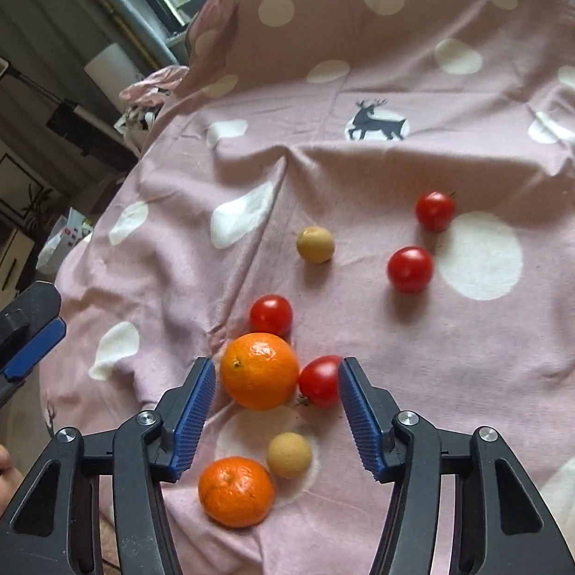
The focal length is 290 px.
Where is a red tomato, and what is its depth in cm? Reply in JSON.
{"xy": [322, 380], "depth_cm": 14.5}
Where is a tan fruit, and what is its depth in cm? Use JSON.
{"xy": [289, 454], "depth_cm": 13.3}
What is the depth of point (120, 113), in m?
0.923
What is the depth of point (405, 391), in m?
0.144
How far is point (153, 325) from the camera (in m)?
0.240
